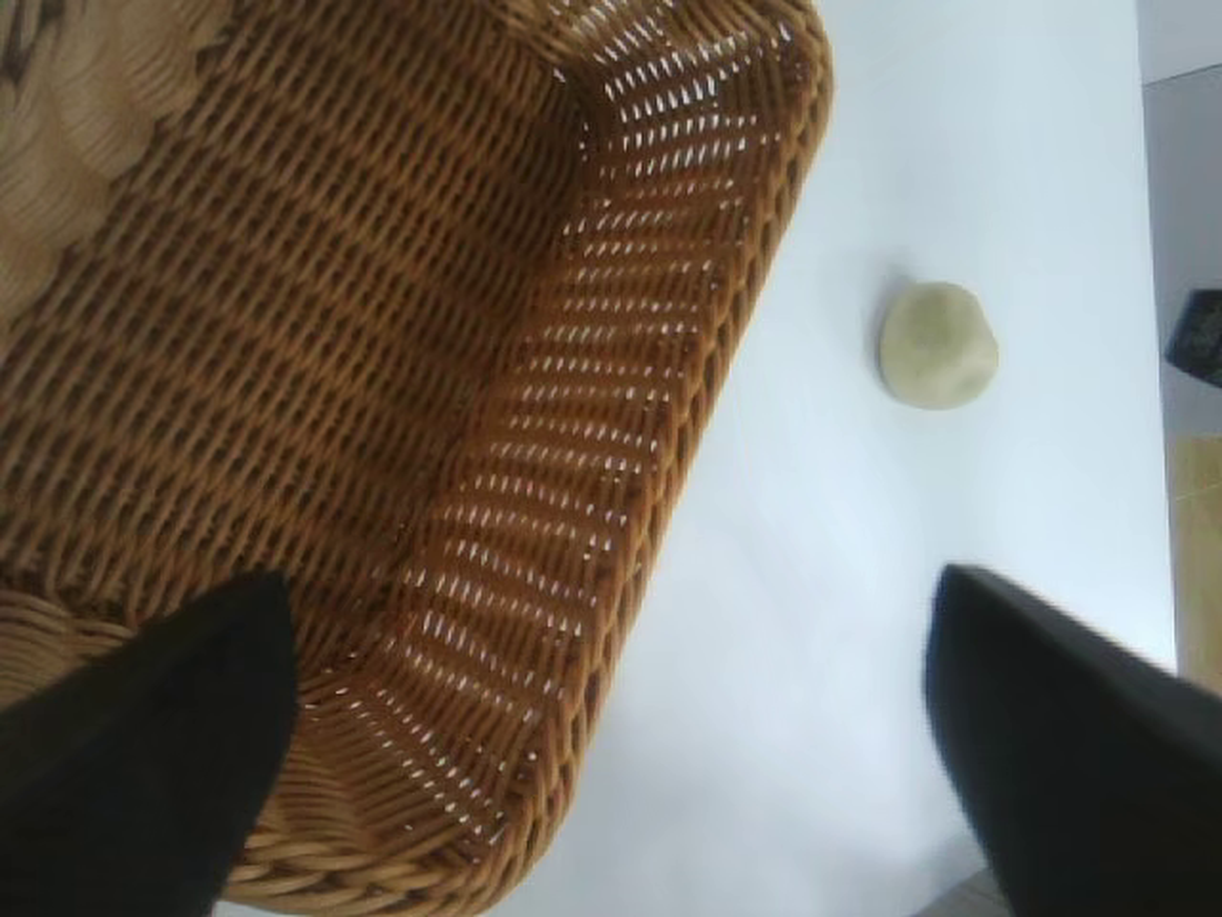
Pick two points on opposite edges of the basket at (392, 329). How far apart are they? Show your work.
True size ≈ 16.7 cm
Opposite edges: (53, 274), (671, 508)
Size in the image = √((671 − 53)² + (508 − 274)²) = 661 px
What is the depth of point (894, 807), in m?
0.479
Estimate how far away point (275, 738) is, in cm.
11.7
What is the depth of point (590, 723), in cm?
24.8
